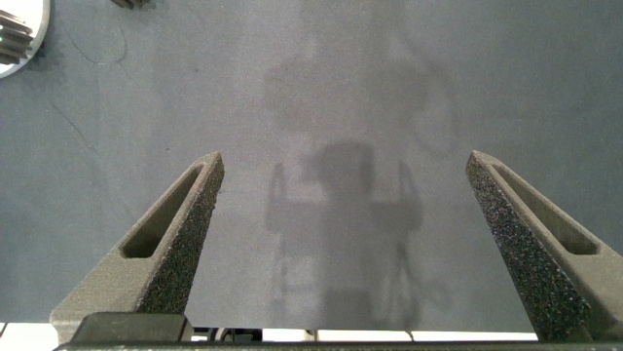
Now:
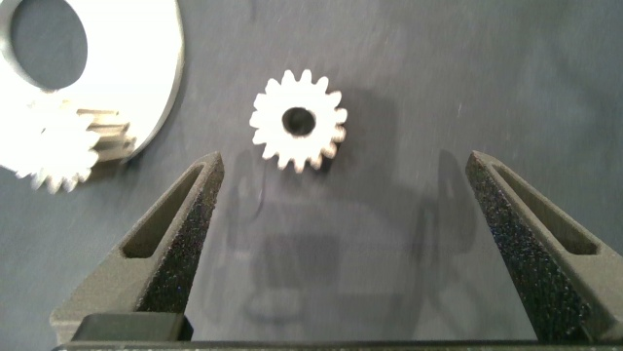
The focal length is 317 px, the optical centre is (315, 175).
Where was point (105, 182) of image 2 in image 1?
[28, 74]
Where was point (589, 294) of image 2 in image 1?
on the gripper
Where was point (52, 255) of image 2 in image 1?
[12, 140]
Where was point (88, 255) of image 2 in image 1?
[35, 129]
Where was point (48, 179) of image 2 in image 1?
out of view
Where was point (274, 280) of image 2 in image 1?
[154, 91]
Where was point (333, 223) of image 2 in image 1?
[172, 37]
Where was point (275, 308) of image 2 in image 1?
[162, 110]
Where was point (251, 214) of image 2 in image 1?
[123, 54]
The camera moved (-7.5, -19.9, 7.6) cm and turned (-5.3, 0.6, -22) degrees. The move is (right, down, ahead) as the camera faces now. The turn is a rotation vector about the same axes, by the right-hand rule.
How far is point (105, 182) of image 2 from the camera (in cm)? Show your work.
Match in image 1: (28, 74)
Lens distortion: small
Corrected for the turn = (28, 74) rotated by (5.3, -0.6, 22) degrees = (75, -69)
Disparity in y = -69 − 182 = -251 px
Pixels from centre = -69 − 175 = -244 px
Depth = (focal length × move down − pixels from centre × move ahead) ÷ disparity = (317 × (-19.9) − (-244) × 7.6) ÷ (-251) = (-6308.3 − (-1854.4)) ÷ (-251) = -4453.9 ÷ (-251) = 17.7 cm
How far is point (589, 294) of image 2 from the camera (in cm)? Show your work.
Match in image 1: it moves with the camera, so can't triangulate
Depth by eye ≈ 6.7 cm
